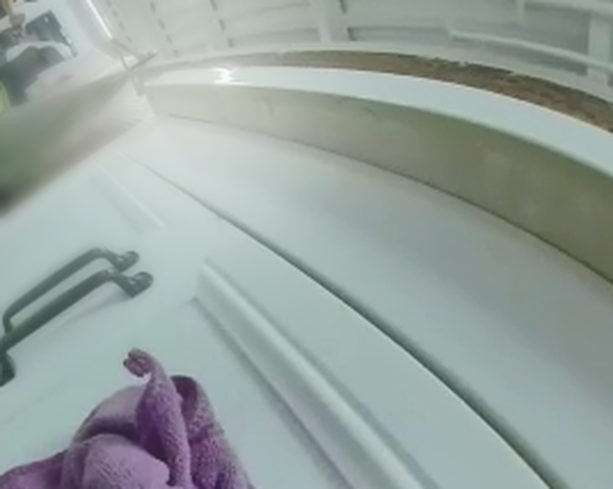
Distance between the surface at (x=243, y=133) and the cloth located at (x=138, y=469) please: About 0.311 m, straight-line.
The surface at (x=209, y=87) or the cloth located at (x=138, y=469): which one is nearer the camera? The cloth located at (x=138, y=469) is closest.
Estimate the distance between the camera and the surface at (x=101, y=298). About 0.186 m.
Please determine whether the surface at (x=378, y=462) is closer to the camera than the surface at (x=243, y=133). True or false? true
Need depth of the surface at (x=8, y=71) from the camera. 1.991 m from the camera.
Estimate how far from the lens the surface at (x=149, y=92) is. Close to 0.468 m.
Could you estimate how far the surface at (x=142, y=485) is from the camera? It's roughly 0.075 m from the lens.
